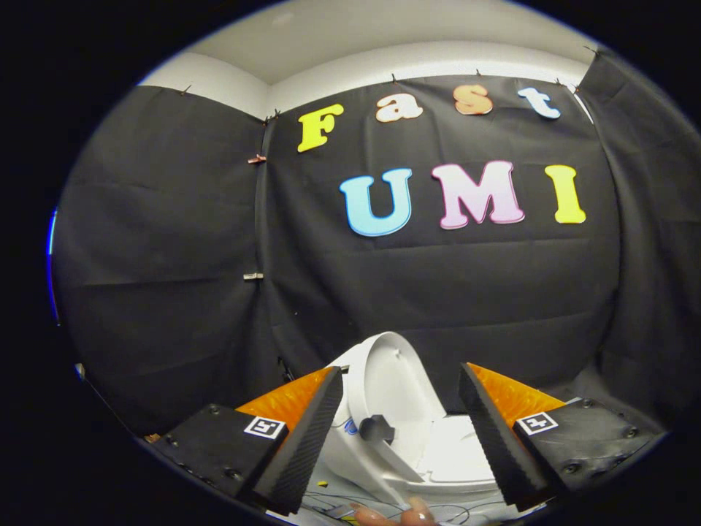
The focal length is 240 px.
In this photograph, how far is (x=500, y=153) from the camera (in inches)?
32.05

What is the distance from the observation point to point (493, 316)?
0.782 m

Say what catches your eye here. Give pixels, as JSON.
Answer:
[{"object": "toilet", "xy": [453, 461]}, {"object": "small dark knob", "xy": [376, 429]}, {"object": "light ceiling", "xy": [380, 36]}, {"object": "small square marker", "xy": [264, 427]}]

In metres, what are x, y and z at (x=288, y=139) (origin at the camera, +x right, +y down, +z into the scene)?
(-0.444, -0.896, 1.311)

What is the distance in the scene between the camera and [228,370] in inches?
37.17

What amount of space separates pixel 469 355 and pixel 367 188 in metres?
0.928

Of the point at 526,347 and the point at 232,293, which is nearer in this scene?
the point at 526,347

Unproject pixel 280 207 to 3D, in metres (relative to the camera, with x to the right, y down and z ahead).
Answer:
(-0.382, -0.334, 1.202)

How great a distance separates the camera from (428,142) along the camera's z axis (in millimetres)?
948

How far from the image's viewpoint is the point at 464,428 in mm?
417

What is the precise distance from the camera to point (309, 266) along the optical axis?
107.5 cm

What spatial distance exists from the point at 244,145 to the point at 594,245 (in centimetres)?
199.8

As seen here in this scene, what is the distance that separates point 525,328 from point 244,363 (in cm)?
130.3

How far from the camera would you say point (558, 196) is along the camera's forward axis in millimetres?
695

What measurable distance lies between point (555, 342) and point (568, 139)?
118.1 cm

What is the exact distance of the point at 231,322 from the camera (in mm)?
1008

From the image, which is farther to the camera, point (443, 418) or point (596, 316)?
point (596, 316)

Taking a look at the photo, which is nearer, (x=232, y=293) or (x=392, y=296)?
(x=392, y=296)
